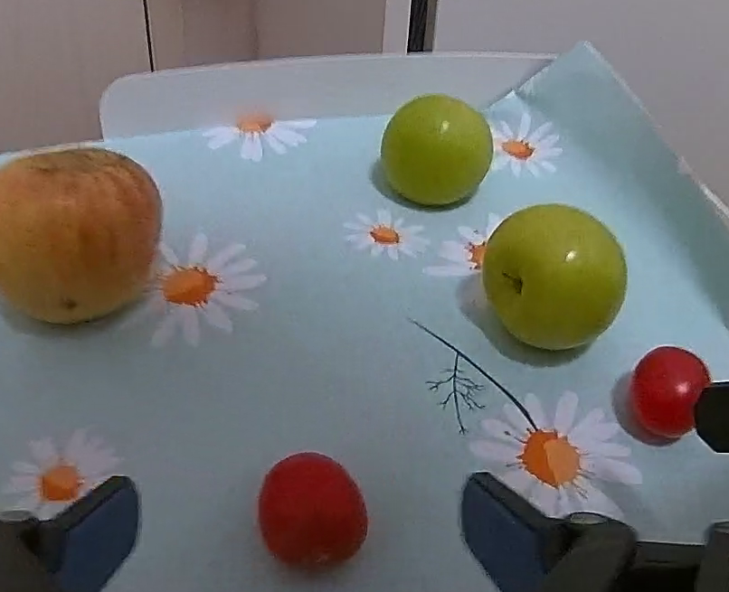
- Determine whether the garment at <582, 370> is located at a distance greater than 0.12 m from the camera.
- not visible
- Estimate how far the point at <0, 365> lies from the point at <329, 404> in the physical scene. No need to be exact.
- 0.13 m
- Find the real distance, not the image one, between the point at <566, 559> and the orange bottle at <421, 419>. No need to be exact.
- not visible
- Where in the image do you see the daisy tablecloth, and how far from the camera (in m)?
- <310, 378>, 0.24 m
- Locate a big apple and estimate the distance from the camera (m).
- <68, 235>, 0.21 m
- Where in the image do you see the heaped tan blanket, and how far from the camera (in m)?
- no heaped tan blanket in this image
